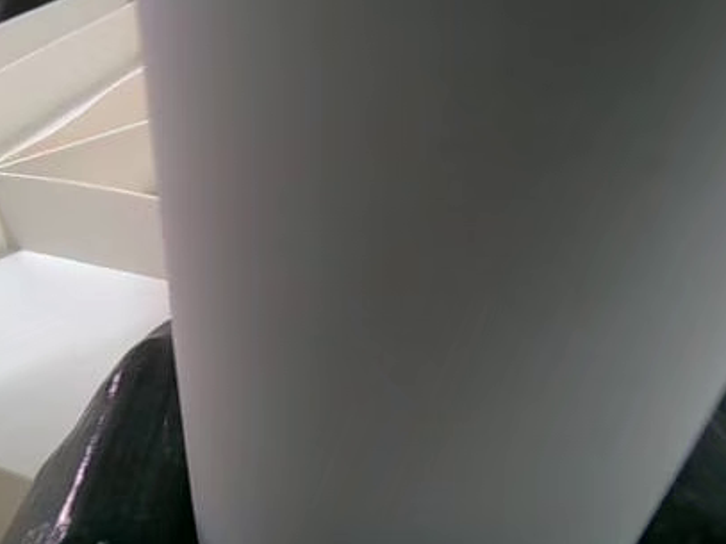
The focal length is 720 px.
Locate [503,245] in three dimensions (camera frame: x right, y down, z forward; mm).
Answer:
(10, -2, 52)

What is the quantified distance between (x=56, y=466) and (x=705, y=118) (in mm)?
57

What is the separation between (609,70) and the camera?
0.151 ft

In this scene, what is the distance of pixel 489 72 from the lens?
0.047 m

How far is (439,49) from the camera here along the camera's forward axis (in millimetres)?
47

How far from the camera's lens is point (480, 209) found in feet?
0.168

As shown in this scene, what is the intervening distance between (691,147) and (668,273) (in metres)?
0.010

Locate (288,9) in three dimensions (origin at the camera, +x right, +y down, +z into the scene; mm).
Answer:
(-5, -18, 48)

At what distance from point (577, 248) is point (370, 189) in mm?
15

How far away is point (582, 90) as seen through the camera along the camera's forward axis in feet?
0.153

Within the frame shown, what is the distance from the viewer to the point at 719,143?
49 millimetres

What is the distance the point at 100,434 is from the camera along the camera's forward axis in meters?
0.061

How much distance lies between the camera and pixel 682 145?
0.161 ft

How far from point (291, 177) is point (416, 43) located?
14 millimetres

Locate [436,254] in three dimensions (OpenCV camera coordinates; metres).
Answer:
(0.005, -0.001, 0.054)

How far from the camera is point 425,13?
0.046m
